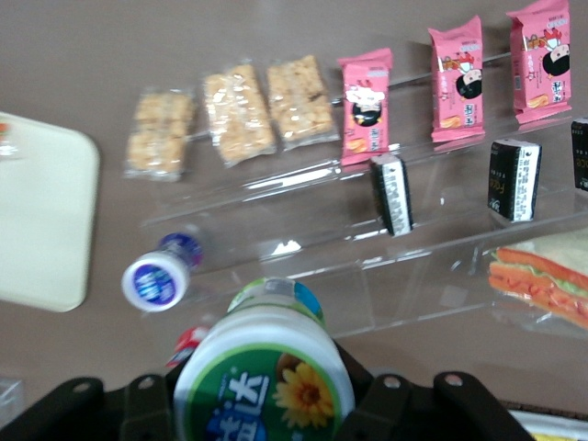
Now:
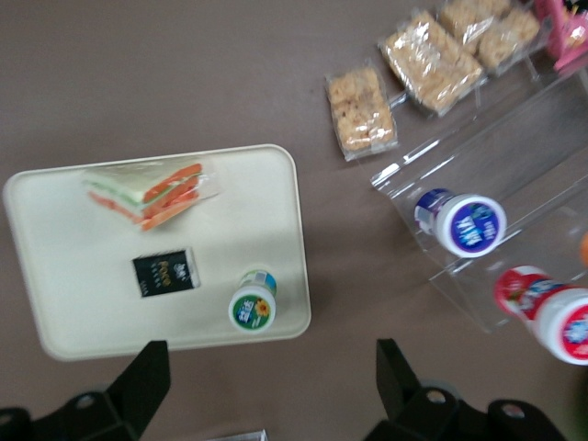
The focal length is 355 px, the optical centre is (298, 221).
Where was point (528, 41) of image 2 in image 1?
[320, 131]
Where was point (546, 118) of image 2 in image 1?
[341, 202]
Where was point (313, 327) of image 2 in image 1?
[86, 308]
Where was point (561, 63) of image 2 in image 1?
[347, 162]
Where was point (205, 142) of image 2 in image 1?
[17, 106]
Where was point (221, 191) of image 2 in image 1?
[24, 157]
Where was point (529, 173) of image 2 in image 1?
[313, 244]
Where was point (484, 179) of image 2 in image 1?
[271, 235]
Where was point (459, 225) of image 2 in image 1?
[139, 279]
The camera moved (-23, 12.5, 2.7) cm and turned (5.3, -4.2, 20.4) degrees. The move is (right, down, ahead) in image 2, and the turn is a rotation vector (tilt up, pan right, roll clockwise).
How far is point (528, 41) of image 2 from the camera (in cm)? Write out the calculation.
In image 1: (320, 131)
Lens distortion: small
With the camera's turn undone = (320, 131) rotated by (-5.3, 4.2, -20.4) degrees = (318, 158)
Disparity in x = 318 - 528 = -210 px
Pixels from centre = 318 - 298 = 20 px
Depth = (focal length · move right - pixels from centre · move ahead) / disparity = (355 · (-23) - 20 · 2.7) / (-210) = (-8165 - 54) / (-210) = -8219 / (-210) = 39.1 cm
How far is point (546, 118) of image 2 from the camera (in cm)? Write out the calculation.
In image 1: (341, 202)
Lens distortion: small
With the camera's turn undone = (341, 202) rotated by (-5.3, 4.2, -20.4) degrees = (363, 216)
Disparity in x = 363 - 546 = -183 px
Pixels from centre = 363 - 298 = 65 px
Depth = (focal length · move right - pixels from centre · move ahead) / disparity = (355 · (-23) - 65 · 2.7) / (-183) = (-8165 - 175.5) / (-183) = -8340.5 / (-183) = 45.6 cm
